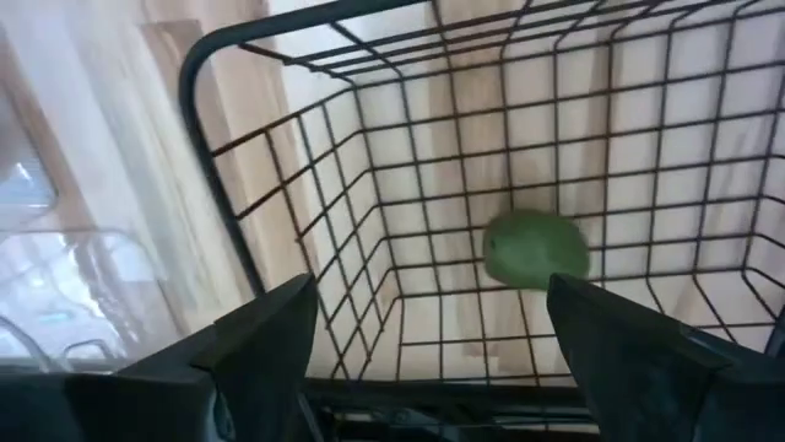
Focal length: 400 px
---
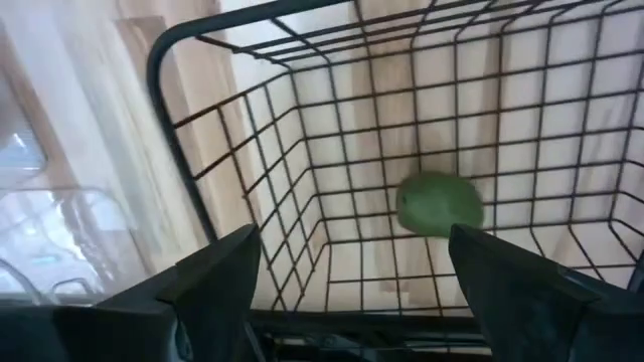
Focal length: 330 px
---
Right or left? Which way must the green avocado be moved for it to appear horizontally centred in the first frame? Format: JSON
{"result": "left"}
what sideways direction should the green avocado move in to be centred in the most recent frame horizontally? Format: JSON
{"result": "left"}
